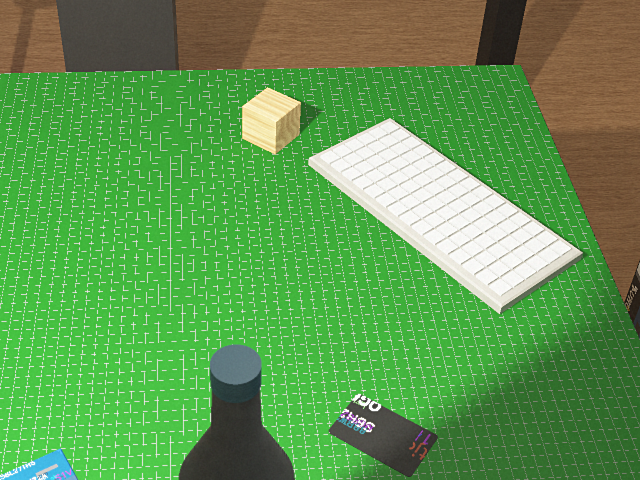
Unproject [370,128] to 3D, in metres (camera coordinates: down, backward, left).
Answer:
(-0.134, -1.250, -0.061)

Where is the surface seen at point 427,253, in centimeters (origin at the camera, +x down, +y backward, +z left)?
(1.4, -110.4, -11.4)

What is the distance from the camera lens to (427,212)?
44.80 inches

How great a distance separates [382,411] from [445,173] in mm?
344

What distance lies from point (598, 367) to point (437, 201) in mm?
261

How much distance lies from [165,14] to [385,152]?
93.9 cm

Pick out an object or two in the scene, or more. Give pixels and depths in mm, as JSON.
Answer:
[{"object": "keyboard", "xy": [446, 214], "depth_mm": 1137}]

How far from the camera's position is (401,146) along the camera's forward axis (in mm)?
1222

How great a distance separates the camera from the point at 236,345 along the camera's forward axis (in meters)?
0.610

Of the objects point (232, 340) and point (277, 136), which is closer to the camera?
point (232, 340)

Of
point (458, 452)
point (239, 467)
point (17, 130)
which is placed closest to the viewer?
point (239, 467)

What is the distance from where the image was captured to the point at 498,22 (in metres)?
2.416

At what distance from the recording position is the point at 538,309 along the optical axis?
1.062 meters

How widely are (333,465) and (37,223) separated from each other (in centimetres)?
43.6

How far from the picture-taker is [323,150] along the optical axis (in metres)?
1.237

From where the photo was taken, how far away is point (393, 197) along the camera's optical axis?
1.158 meters

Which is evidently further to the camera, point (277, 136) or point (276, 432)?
point (277, 136)

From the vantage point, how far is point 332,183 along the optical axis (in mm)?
1189
